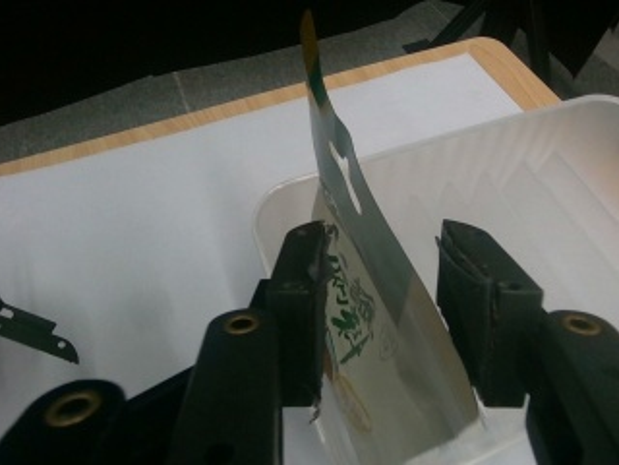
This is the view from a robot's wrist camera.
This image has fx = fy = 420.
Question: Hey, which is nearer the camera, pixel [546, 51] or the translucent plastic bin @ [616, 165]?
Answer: translucent plastic bin @ [616, 165]

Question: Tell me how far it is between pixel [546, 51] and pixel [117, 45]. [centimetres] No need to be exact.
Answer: 116

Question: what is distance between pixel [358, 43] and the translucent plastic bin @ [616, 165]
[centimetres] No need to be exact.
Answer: 132

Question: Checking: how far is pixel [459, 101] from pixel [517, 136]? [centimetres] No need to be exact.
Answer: 15

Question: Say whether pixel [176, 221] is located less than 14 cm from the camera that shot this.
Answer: no

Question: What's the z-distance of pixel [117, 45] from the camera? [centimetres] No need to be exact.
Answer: 115

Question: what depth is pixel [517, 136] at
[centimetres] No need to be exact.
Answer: 24

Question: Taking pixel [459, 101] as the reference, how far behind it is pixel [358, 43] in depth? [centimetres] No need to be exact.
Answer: 105

